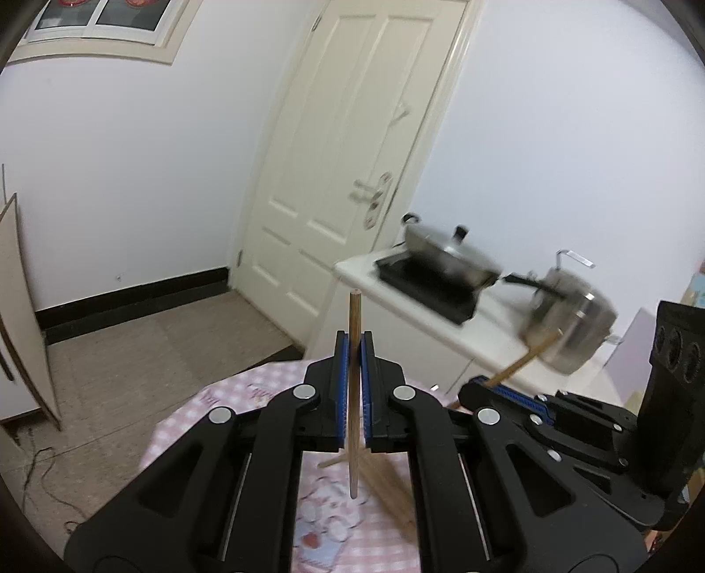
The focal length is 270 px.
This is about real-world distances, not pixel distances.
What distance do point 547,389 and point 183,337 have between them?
1509 millimetres

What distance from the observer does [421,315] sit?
1.999ft

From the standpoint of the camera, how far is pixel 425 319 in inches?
23.60

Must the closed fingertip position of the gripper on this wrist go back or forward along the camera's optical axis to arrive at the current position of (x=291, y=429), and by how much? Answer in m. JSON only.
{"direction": "back", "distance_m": 0.068}

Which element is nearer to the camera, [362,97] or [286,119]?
[362,97]

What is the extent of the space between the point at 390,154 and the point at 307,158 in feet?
1.481

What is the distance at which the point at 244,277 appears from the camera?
167.4 centimetres

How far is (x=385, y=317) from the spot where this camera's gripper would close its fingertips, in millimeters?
513

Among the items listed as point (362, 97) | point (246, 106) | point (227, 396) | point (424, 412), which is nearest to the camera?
point (424, 412)

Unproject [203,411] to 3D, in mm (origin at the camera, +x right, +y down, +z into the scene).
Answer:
(-197, 181, 280)

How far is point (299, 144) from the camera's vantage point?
1282 millimetres

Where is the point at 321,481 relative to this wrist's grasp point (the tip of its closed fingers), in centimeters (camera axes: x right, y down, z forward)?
(-4.0, 22.0, 12.6)

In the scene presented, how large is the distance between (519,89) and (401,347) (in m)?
1.038

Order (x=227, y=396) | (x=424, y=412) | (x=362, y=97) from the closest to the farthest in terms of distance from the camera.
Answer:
1. (x=424, y=412)
2. (x=227, y=396)
3. (x=362, y=97)

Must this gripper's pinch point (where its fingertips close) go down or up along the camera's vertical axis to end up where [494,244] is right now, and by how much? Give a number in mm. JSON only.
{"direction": "up", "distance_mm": 135}

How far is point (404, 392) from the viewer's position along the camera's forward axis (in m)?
0.078

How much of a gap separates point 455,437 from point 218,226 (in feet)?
5.592

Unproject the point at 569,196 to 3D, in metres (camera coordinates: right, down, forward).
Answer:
(0.778, -0.272, 0.735)

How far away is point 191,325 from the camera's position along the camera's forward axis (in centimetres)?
127.1

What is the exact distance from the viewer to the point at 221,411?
0.066 metres

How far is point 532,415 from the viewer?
0.102 m

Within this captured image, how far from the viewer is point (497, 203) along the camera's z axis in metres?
0.886

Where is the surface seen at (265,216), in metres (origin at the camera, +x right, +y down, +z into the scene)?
(-0.516, -0.320, 1.489)

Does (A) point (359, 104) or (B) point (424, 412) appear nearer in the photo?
(B) point (424, 412)

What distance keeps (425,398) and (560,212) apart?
3.381 ft

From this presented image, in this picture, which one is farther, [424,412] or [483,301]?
[483,301]

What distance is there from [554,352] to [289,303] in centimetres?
130.1
